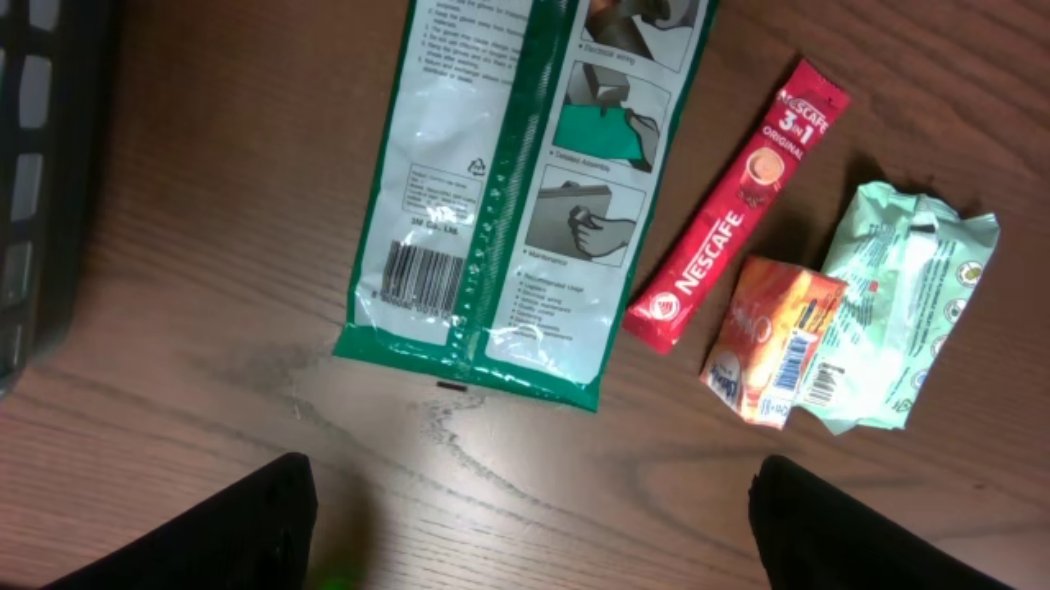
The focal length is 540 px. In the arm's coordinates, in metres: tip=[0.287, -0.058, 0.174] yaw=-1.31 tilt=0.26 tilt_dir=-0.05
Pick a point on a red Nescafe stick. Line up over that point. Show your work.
Red Nescafe stick: pixel (811, 100)
Where the gripper would land: (499, 294)
Gap right in the picture ≈ 0.149 m
Gap up in the picture ≈ 0.095 m
Picture right, in the arm's axes = (cos(yaw), sin(yaw)) = (cos(-1.31), sin(-1.31)) = (0.258, -0.966)
Picture up, in the arm's axes = (-sin(yaw), cos(yaw)) = (0.966, 0.258)
Move = gap right * picture right + gap up * picture up = 0.149 * (0.258, -0.966) + 0.095 * (0.966, 0.258) = (0.130, -0.119) m
Target = tip + move = (0.287, -0.058) + (0.130, -0.119) = (0.417, -0.177) m
Distance to move = sqrt(0.130^2 + (-0.119)^2) = 0.176 m
Lined up before moving (within 0.02 m)? 0.176 >= 0.02, so no
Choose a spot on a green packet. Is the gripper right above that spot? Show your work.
Green packet: pixel (909, 254)
Where the gripper would land: (499, 294)
Gap right in the picture ≈ 0.202 m
Gap up in the picture ≈ 0.022 m
Picture right, in the arm's axes = (cos(yaw), sin(yaw)) = (cos(-1.31), sin(-1.31)) = (0.258, -0.966)
Picture up, in the arm's axes = (-sin(yaw), cos(yaw)) = (0.966, 0.258)
Move = gap right * picture right + gap up * picture up = 0.202 * (0.258, -0.966) + 0.022 * (0.966, 0.258) = (0.073, -0.189) m
Target = tip + move = (0.287, -0.058) + (0.073, -0.189) = (0.360, -0.247) m
Distance to move = sqrt(0.073^2 + (-0.189)^2) = 0.203 m
Lined up (within 0.02 m)? 0.203 >= 0.02, so no
